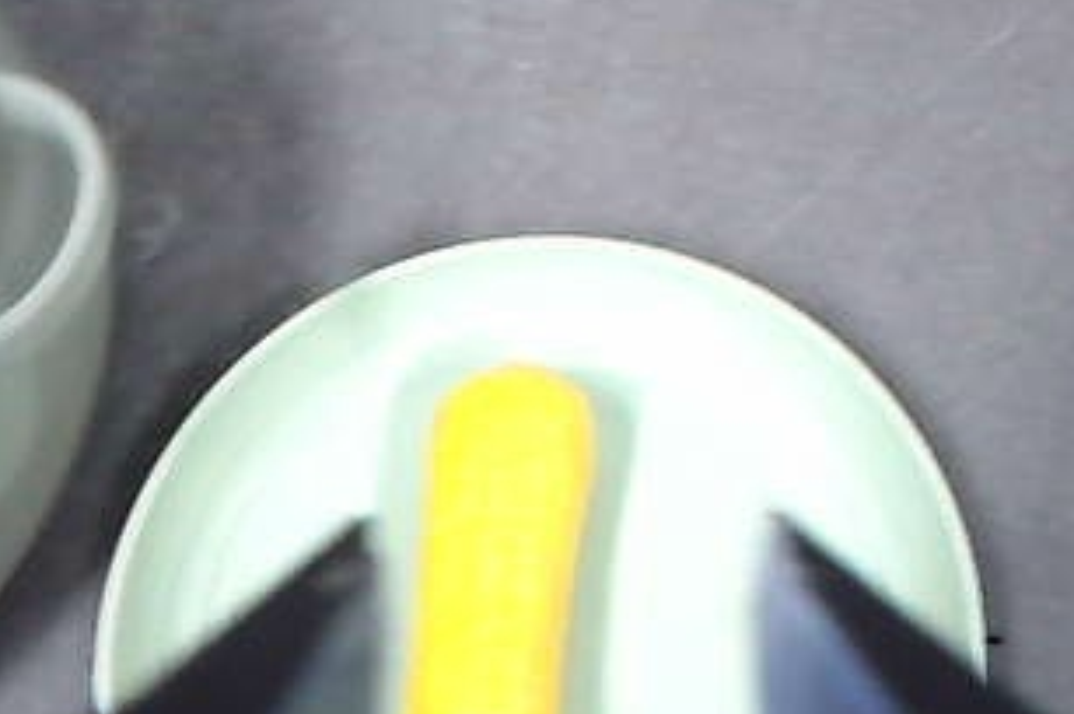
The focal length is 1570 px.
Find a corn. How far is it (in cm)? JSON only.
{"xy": [512, 449], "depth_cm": 36.5}
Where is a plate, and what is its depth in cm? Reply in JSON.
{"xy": [736, 411], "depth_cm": 40.2}
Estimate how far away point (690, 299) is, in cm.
40.4
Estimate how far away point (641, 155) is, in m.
0.454
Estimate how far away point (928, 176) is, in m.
0.445
